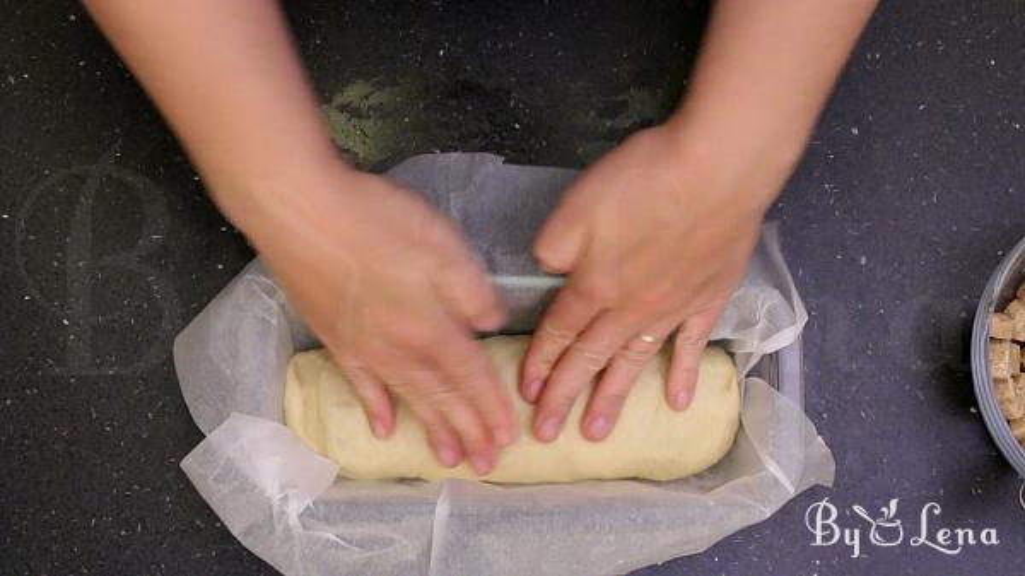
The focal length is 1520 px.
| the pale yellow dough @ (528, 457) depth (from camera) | 31.2 inches. |
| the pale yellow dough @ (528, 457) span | 9.3 inches. |
